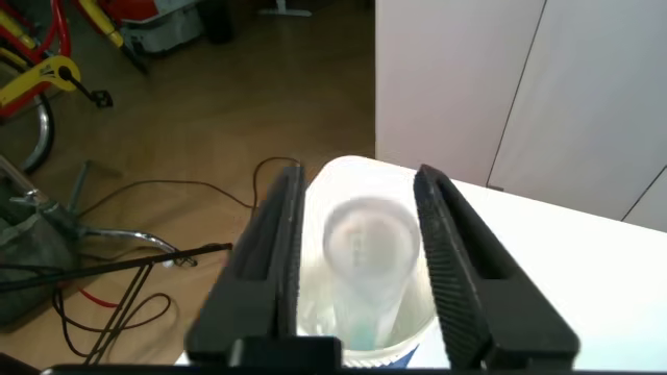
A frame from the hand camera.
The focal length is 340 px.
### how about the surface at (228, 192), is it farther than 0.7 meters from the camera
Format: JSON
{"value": true}

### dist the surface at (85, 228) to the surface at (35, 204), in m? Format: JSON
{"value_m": 0.178}

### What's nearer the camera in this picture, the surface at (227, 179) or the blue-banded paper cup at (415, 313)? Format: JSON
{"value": "blue-banded paper cup at (415, 313)"}

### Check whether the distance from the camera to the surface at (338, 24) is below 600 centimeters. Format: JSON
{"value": true}

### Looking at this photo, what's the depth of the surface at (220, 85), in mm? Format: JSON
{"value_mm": 2146}

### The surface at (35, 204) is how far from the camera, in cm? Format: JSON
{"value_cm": 105.0}

